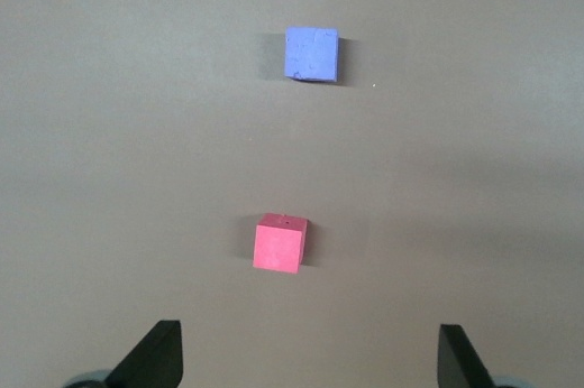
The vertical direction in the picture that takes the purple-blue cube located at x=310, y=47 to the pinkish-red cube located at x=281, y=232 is down.
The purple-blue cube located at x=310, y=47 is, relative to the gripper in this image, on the left.
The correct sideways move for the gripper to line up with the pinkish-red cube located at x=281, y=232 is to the left.
